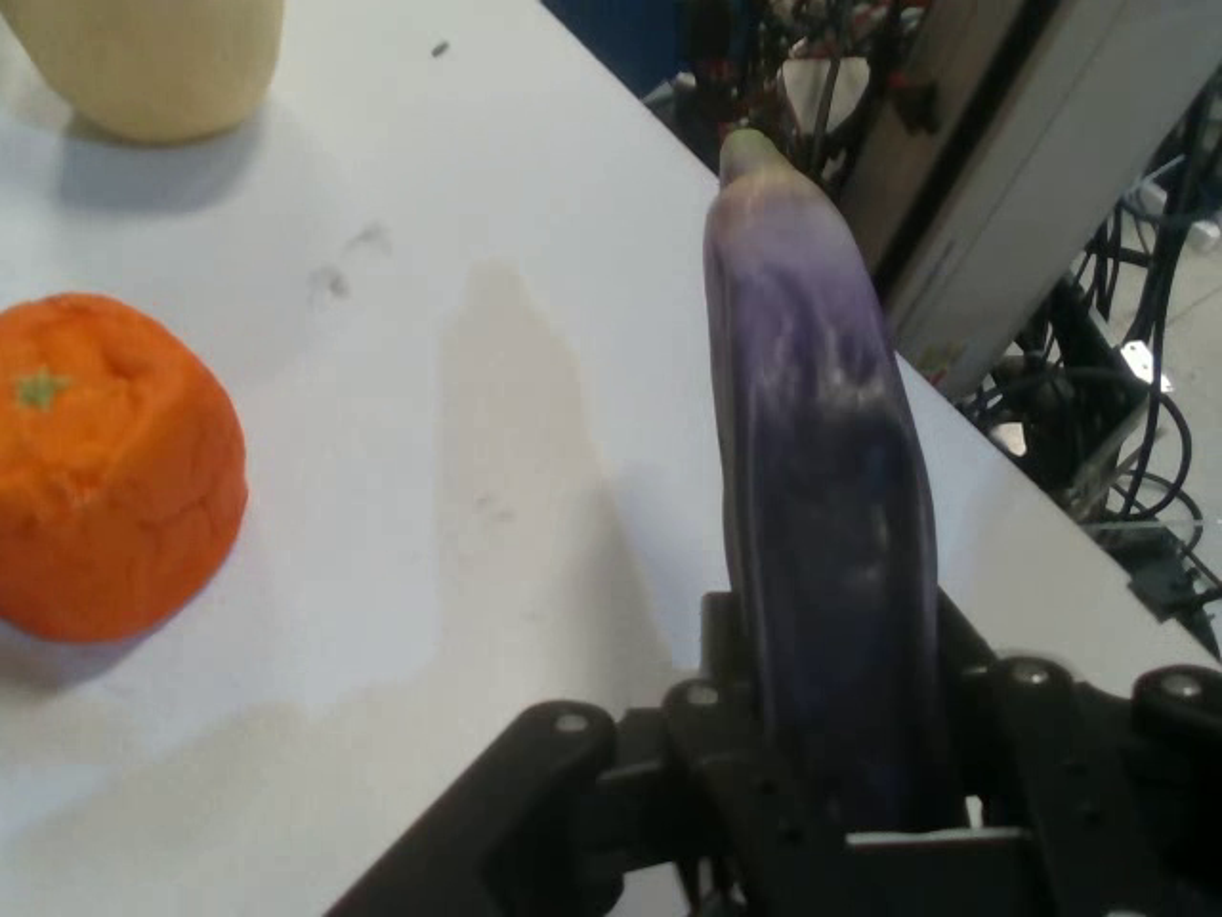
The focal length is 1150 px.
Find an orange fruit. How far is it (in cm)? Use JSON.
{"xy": [107, 467], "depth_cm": 21.1}
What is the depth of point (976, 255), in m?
0.599
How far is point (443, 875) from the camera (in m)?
0.108
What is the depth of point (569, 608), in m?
0.266
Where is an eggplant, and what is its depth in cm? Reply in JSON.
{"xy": [823, 554], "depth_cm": 15.4}
